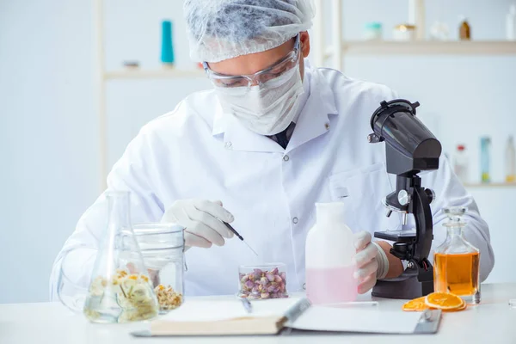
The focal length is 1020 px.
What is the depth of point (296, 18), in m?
1.797
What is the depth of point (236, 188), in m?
1.898
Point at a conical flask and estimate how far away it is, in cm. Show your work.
Position in the image: (119, 272)
Opposite edges: (118, 191), (121, 322)
Size in pixels = sqrt((121 - 118)^2 + (322 - 191)^2) = 131 px
Real size: about 17.3 cm
Depth = focal length * real size / size in pixels = 1020 * 17.3 / 131 = 134.7 cm
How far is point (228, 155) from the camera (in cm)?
192.6
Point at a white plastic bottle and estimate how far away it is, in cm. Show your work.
Position in the image: (330, 257)
Opposite edges: (329, 203), (331, 303)
Size in pixels = sqrt((331 - 329)^2 + (303 - 203)^2) = 100 px
Real size: about 14.1 cm
Depth = focal length * real size / size in pixels = 1020 * 14.1 / 100 = 143.8 cm
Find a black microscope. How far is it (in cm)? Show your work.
Position in the image: (408, 195)
Opposite edges: (401, 99), (411, 297)
Size in pixels = sqrt((411 - 401)^2 + (297 - 99)^2) = 198 px
Real size: about 29.1 cm
Depth = focal length * real size / size in pixels = 1020 * 29.1 / 198 = 149.9 cm
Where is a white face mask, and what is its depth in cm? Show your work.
Position in the image: (265, 102)
Opposite edges: (225, 112), (304, 90)
Size in pixels = sqrt((304 - 225)^2 + (112 - 90)^2) = 82 px
Real size: about 14.3 cm
Depth = focal length * real size / size in pixels = 1020 * 14.3 / 82 = 177.9 cm
